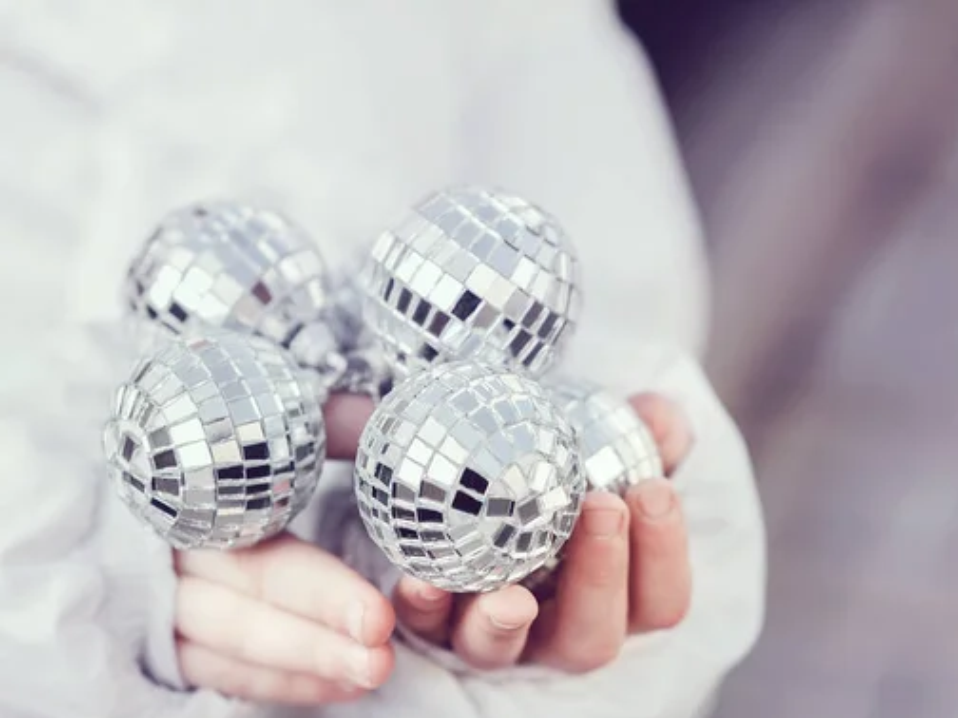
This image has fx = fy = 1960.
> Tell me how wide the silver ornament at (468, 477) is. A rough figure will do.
5 cm
